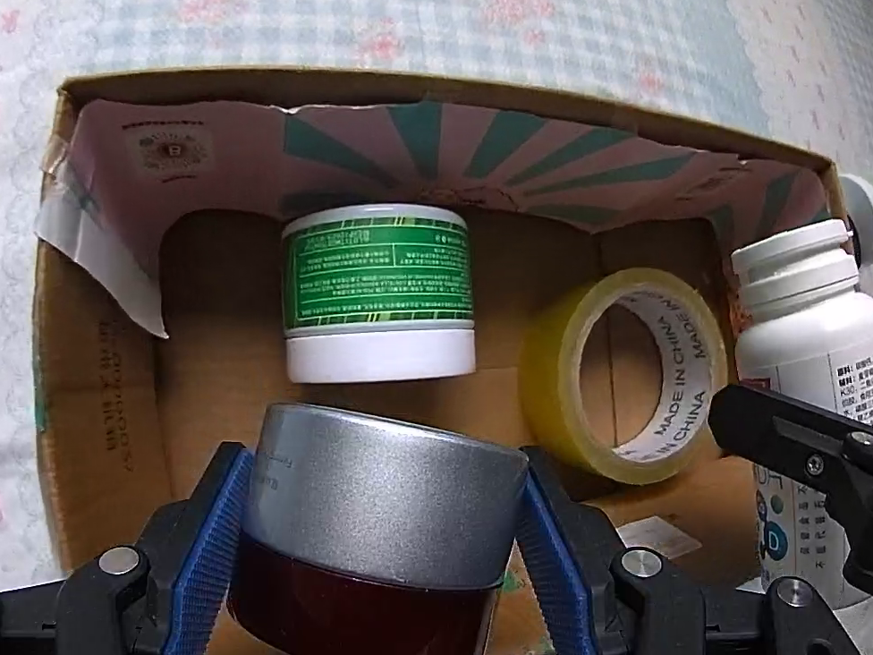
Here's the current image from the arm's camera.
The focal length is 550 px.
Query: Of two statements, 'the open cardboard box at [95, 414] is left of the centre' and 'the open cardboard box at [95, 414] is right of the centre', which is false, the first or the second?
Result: the second
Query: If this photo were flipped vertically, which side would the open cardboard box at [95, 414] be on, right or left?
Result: left
